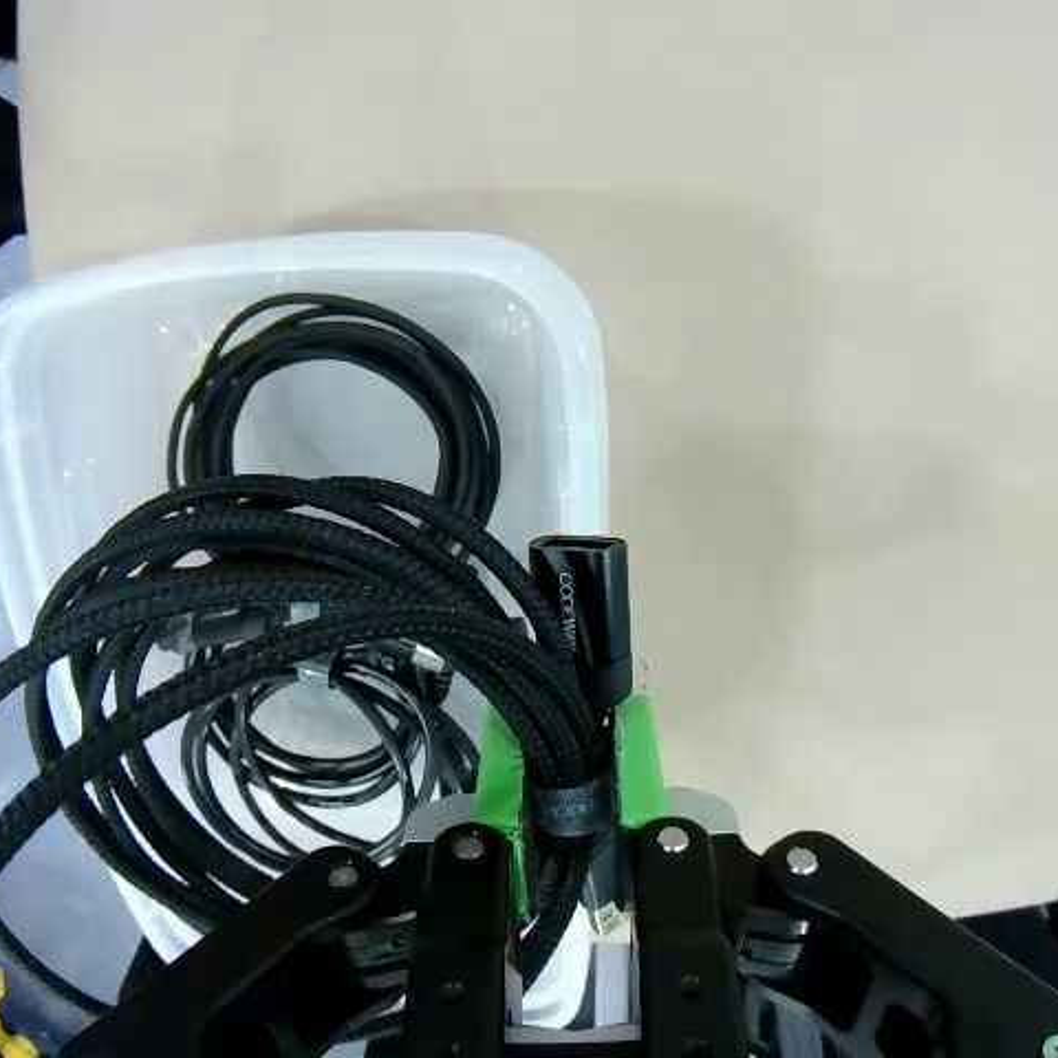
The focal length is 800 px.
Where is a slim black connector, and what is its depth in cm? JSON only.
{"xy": [587, 607], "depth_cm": 13.6}
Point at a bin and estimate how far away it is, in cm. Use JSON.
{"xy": [3, 397], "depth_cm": 21.4}
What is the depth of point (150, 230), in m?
0.296
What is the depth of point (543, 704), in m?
0.131
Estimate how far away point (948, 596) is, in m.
0.350
